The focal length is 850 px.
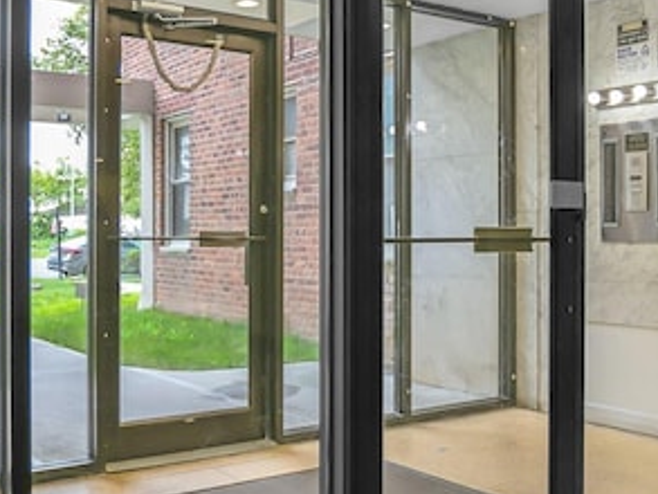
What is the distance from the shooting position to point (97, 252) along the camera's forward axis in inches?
170

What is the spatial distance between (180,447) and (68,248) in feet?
4.09

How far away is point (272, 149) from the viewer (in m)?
4.89

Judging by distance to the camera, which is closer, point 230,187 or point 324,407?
point 324,407

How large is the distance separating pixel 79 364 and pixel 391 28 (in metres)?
2.25

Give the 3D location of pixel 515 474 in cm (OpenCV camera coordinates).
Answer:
(77, 94, 353)

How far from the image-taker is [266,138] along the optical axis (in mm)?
4901

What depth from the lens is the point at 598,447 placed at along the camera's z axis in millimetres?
4480

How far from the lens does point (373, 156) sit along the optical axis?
2.65m

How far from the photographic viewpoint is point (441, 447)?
425 centimetres

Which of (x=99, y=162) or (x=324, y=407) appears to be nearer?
(x=324, y=407)

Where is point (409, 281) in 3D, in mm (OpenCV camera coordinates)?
(363, 156, 3836)

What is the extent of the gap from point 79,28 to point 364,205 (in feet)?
7.50

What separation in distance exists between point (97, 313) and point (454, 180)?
1.92 meters

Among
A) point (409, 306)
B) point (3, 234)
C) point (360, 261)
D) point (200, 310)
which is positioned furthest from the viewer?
point (200, 310)

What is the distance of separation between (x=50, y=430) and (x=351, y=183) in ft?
8.13

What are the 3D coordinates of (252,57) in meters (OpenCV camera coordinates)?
(-0.43, -1.08, 4.86)

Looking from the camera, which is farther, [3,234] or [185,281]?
[185,281]

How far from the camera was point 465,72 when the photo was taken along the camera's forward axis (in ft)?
14.8

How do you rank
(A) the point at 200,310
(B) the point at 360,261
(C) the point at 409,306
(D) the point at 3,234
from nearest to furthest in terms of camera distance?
(D) the point at 3,234
(B) the point at 360,261
(C) the point at 409,306
(A) the point at 200,310

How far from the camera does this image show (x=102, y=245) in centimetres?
431

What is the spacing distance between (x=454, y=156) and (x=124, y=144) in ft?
5.51

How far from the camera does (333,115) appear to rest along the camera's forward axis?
2647 millimetres
